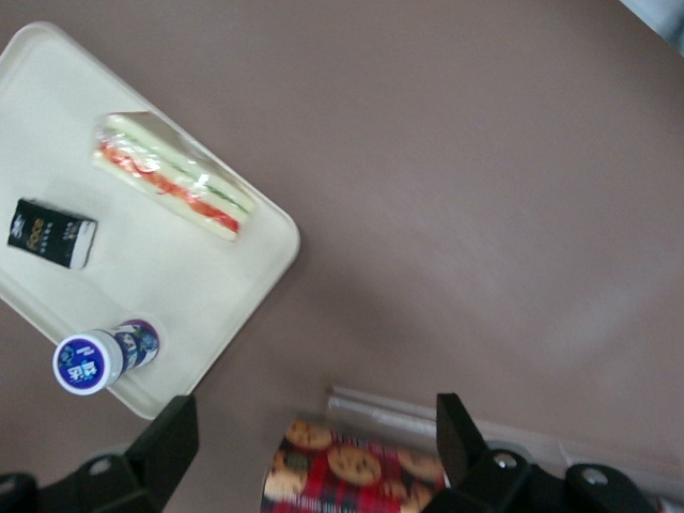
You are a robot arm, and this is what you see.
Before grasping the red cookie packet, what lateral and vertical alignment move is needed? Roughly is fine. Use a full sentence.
To aim the arm at the red cookie packet, jog it 0.01 m right and 0.15 m down.
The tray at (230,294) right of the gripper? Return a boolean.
false
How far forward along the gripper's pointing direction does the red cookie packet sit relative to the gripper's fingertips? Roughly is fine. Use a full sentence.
Measured along the approach axis, the fingertips are short of the red cookie packet by 0.17 m.
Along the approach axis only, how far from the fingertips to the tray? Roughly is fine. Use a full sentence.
For the fingertips to be even with the tray, the arm must advance 0.27 m.
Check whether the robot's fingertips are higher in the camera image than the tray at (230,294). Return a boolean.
False.
